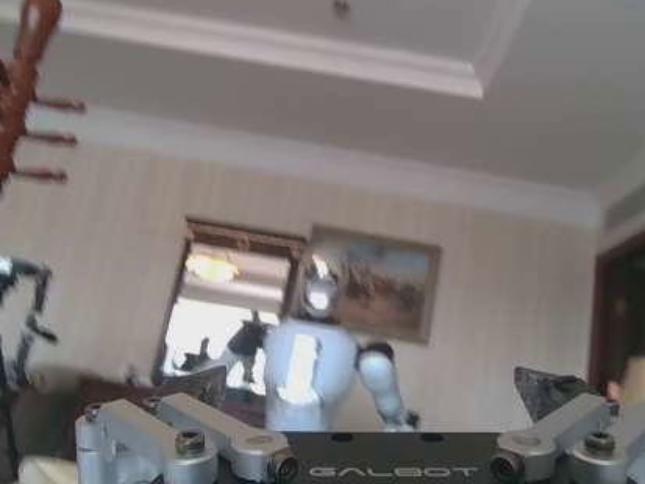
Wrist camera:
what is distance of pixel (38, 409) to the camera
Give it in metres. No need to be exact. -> Approx. 3.01m
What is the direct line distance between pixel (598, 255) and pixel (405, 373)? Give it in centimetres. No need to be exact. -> Approx. 140cm
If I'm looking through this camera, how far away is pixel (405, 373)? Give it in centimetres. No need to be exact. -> Approx. 363cm
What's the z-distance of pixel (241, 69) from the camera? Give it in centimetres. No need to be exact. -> Approx. 315cm
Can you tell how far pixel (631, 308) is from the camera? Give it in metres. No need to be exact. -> Approx. 3.55m
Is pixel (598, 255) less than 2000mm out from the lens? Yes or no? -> No
